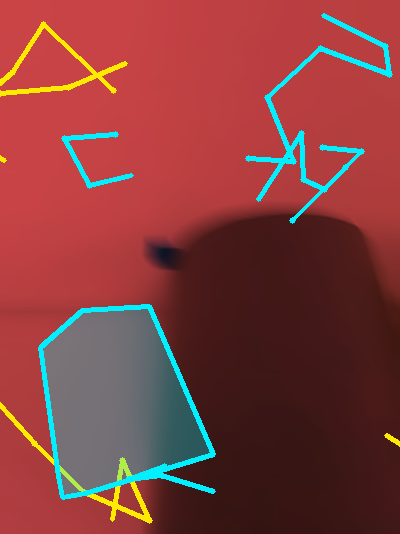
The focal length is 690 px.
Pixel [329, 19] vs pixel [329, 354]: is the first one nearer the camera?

Yes.

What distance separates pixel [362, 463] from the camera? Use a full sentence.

Looking through the camera, pixel [362, 463] is about 39.8 centimetres away.

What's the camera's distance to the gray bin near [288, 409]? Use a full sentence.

In this image, the depth of the gray bin near [288, 409] is roughly 41.4 centimetres.

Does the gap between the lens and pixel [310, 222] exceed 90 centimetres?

No.

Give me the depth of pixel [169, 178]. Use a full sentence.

Along the camera's viewing axis, pixel [169, 178] is 44.0 centimetres out.

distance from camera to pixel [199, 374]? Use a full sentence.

The distance from the camera to pixel [199, 374] comes out to 44.9 centimetres.

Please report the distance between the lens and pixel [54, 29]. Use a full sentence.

The depth at pixel [54, 29] is 31.4 centimetres.

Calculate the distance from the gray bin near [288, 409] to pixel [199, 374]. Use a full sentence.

As the crow flies, the gray bin near [288, 409] to pixel [199, 374] is 6.4 centimetres.

